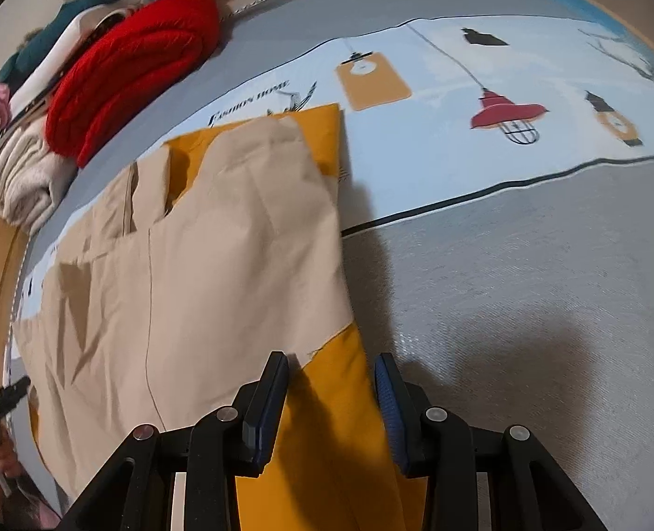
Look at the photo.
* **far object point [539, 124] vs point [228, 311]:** Point [539, 124].
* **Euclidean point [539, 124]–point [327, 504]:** 295 mm.
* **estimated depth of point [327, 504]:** 89 mm.
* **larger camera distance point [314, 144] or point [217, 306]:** Point [314, 144].
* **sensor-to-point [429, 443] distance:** 64 mm.
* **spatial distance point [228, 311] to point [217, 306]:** 7 mm.
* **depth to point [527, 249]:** 145 mm.
